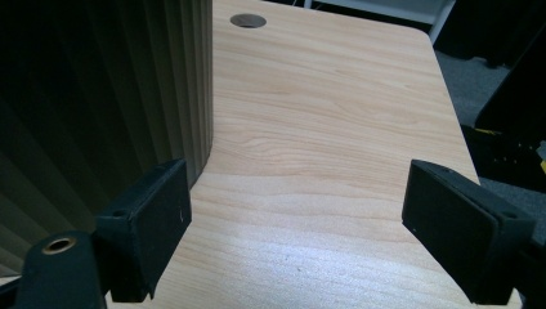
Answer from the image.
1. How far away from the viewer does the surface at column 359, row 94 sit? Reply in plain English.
The distance between the lens and the surface at column 359, row 94 is 0.276 m.
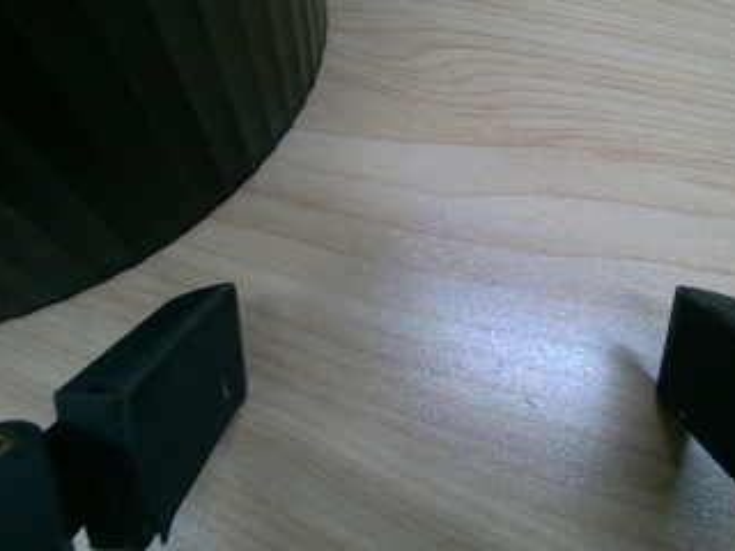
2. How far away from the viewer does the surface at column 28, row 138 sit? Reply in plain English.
The distance between the lens and the surface at column 28, row 138 is 0.082 m.
